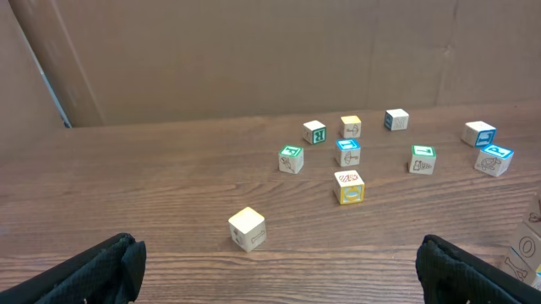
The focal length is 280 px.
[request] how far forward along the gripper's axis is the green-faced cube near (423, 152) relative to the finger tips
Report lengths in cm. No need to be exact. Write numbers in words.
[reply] twenty-eight centimetres
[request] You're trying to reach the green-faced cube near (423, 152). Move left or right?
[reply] right
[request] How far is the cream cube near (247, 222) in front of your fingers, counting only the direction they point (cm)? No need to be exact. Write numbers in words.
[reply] sixteen centimetres
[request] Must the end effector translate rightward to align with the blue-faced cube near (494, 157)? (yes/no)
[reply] yes
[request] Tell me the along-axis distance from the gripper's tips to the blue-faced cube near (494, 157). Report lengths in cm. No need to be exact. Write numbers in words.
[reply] twenty-six centimetres
